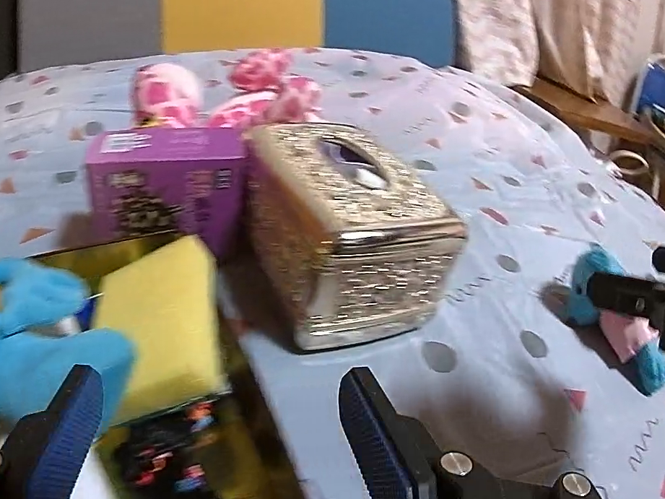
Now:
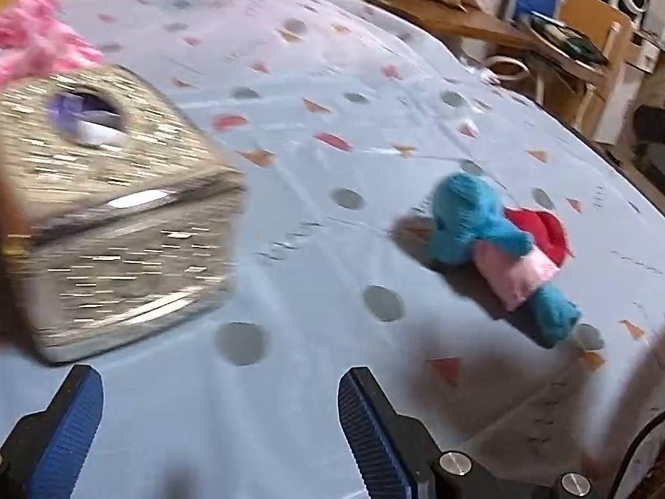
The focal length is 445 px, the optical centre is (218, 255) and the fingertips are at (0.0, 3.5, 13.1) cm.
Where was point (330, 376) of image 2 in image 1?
[497, 391]
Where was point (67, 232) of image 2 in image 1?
[357, 246]
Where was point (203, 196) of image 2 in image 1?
[442, 237]
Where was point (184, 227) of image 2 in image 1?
[428, 258]
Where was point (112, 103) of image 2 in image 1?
[366, 156]
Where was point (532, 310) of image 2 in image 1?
[638, 363]
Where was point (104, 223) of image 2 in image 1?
[385, 243]
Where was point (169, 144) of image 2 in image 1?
[420, 196]
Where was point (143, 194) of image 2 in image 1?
[409, 228]
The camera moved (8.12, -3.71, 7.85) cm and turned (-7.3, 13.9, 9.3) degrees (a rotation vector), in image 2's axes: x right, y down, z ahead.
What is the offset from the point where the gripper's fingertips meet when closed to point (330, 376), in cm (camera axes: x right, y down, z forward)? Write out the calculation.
Same point in image 1: (497, 391)
Lens distortion: too large to triangulate
Estimated depth ~ 24.4 cm
Right of the camera ~ 6.4 cm
Down from the camera ~ 6.9 cm
From the fingertips = (right, down, depth) - fingertips = (6.4, 6.9, 24.4) - (0.0, 3.5, 13.1) = (6.4, 3.4, 11.3) cm
Between the fingers? no
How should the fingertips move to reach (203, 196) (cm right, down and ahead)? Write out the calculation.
Same point in image 1: (442, 237)
Lens distortion: too large to triangulate
Estimated depth ~ 20.8 cm
Right of the camera = (x - centre x) * depth / focal length = (203 - 218) * 20.8 / 445 = -0.7 cm
Down from the camera = (y - centre y) * depth / focal length = (196 - 255) * 20.8 / 445 = -2.8 cm
From the fingertips = (right, down, depth) - fingertips = (-0.7, -2.8, 20.8) - (0.0, 3.5, 13.1) = (-0.7, -6.3, 7.7) cm
Between the fingers? no
